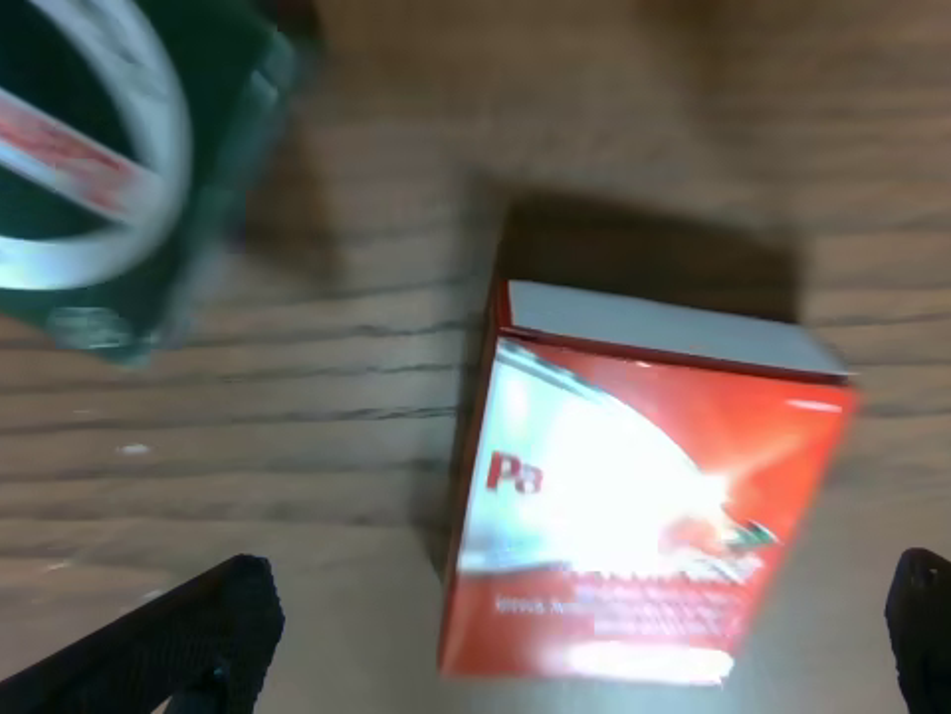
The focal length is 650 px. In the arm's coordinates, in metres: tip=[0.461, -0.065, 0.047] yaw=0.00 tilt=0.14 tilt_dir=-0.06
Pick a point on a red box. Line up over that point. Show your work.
Red box: at (633, 498)
Where the gripper would land: (541, 466)
Error right in the image: about 0.018 m
Error up in the image: about -0.009 m
Image right, in the arm's axes = (cos(yaw), sin(yaw)) = (cos(0.00), sin(0.00)) = (1.000, 0.000)
Image up, in the arm's axes = (-sin(yaw), cos(yaw)) = (0.000, 1.000)
Move = error right * image right + error up * image up = 0.018 * (1.000, 0.000) + (-0.009) * (0.000, 1.000) = (0.018, -0.009) m
Goal = tip + move = (0.461, -0.065) + (0.018, -0.009) = (0.479, -0.074) m
Length of the move = sqrt(0.018^2 + (-0.009)^2) = 0.02012 m
Already lined up (within 0.02 m)? 0.02012 >= 0.02, so no
